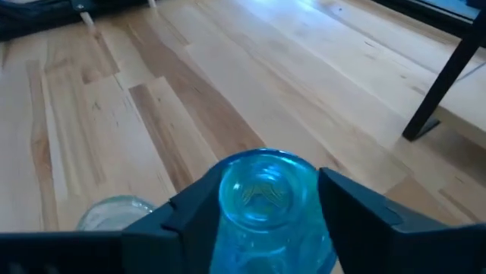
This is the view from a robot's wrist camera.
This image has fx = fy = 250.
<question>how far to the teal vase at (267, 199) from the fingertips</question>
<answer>Around 1.0 centimetres to the teal vase at (267, 199).</answer>
